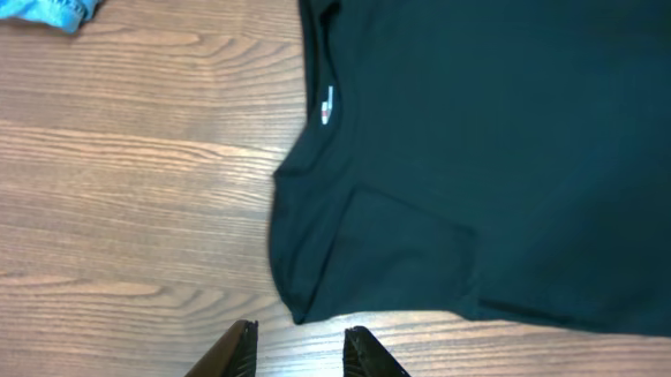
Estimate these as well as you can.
Find the left/right offset of the dark fabric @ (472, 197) relative to the tips of the gripper. (Unit: inches) -> right 7.4
Along the gripper's pointing direction, would the dark fabric lie beyond a 5 inches advance? Reply YES or NO. -> YES
